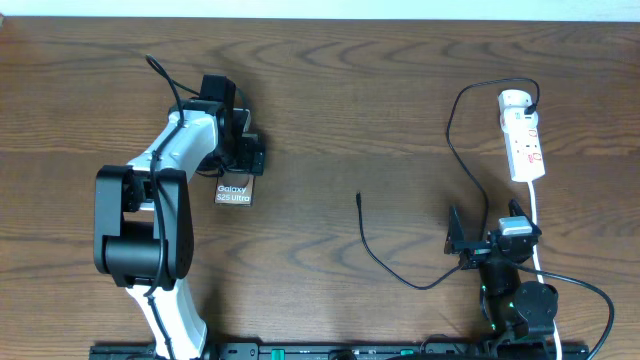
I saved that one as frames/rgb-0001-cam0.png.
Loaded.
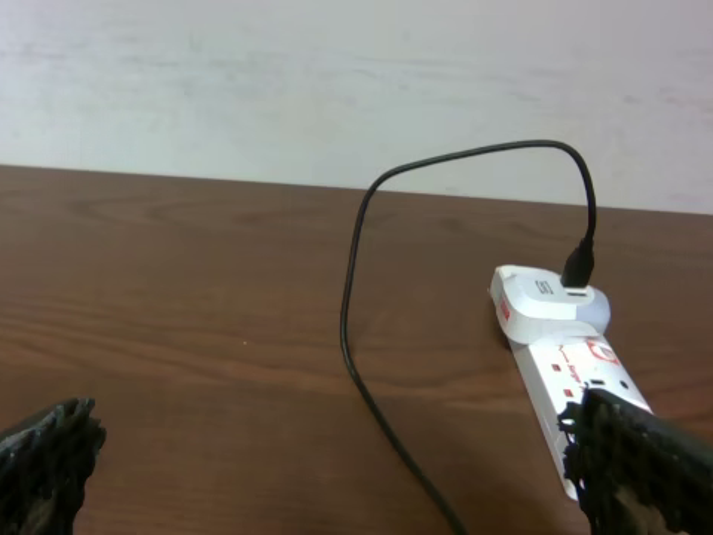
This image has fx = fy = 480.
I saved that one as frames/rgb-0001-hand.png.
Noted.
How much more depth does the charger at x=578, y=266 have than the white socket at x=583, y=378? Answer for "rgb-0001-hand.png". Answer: approximately 0.05m
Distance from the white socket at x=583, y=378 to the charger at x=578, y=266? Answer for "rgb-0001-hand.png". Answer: approximately 0.08m
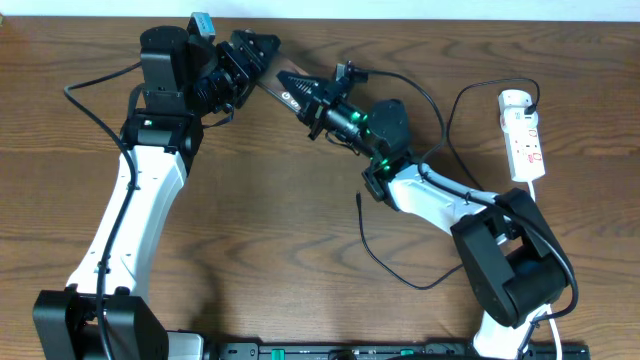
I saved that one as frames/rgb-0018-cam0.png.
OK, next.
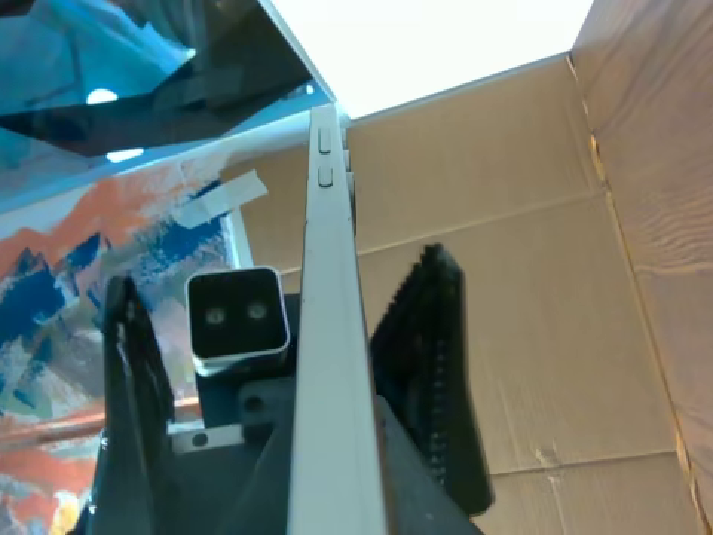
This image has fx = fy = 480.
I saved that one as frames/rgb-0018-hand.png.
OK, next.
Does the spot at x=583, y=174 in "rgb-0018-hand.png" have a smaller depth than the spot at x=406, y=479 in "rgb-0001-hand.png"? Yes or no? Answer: no
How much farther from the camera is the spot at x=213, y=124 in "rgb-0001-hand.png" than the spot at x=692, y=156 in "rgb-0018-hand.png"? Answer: 0.10m
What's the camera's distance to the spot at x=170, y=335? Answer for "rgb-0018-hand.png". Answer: approximately 0.86m
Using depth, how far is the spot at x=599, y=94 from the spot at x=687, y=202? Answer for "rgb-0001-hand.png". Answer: approximately 0.19m
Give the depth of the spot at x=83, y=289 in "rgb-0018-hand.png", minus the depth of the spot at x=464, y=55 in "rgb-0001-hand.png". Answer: 0.36m
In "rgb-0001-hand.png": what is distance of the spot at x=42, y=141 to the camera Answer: approximately 0.59m
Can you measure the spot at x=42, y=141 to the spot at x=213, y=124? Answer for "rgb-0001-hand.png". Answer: approximately 0.23m
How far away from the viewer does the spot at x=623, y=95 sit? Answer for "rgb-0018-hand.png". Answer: approximately 0.60m
